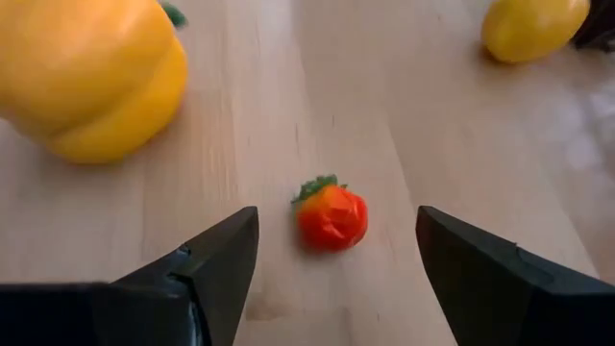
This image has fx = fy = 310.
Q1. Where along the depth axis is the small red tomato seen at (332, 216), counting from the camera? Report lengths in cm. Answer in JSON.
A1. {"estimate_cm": 13.4}

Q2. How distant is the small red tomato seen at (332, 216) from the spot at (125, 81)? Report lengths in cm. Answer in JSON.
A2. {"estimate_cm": 10.0}

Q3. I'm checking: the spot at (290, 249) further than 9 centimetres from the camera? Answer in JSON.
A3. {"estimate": true}

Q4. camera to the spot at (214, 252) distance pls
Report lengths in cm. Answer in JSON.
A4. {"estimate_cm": 7.3}

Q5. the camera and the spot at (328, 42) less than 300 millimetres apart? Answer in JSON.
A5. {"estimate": true}

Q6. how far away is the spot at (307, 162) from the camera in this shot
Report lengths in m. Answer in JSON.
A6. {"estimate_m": 0.177}

